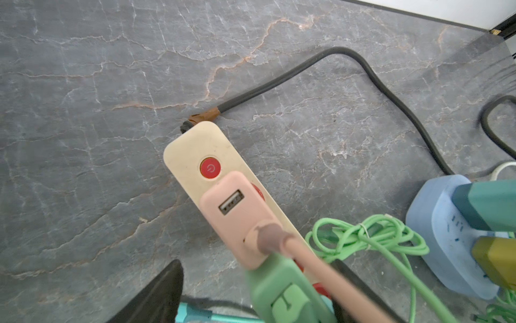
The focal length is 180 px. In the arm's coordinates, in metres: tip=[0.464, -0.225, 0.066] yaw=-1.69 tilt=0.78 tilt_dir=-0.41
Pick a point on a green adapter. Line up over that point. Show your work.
Green adapter: at (279, 297)
Spot straight below the gripper: (256, 265)
Gap right in the image ≈ 0.006 m
Gap up in the image ≈ -0.008 m
Image right, in the arm's axes = (cos(yaw), sin(yaw)) = (cos(-1.69), sin(-1.69)) = (-0.119, -0.993)
Image up, in the arm's axes = (-sin(yaw), cos(yaw)) = (0.993, -0.119)
Move = gap right × image right + gap up × image up = 0.006 × (-0.119, -0.993) + (-0.008) × (0.993, -0.119) = (-0.009, -0.005) m
New position = tip + move = (0.464, -0.225) + (-0.009, -0.005) = (0.455, -0.230) m
Distance to move = √((-0.009)² + (-0.005)²) = 0.010 m
Lined up before the move (within 0.02 m)? 0.010 < 0.02, so yes
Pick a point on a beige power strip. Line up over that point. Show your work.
Beige power strip: at (192, 146)
Spot straight below the gripper: (256, 265)
Gap right in the image ≈ -0.040 m
Gap up in the image ≈ 0.071 m
Image right, in the arm's axes = (cos(yaw), sin(yaw)) = (cos(-1.69), sin(-1.69)) = (-0.119, -0.993)
Image up, in the arm's axes = (-sin(yaw), cos(yaw)) = (0.993, -0.119)
Move = gap right × image right + gap up × image up = -0.040 × (-0.119, -0.993) + 0.071 × (0.993, -0.119) = (0.075, 0.031) m
New position = tip + move = (0.464, -0.225) + (0.075, 0.031) = (0.539, -0.194) m
Distance to move = √(0.075² + 0.031²) = 0.081 m
Lined up before the move (within 0.02 m)? 0.081 ≥ 0.02, so no
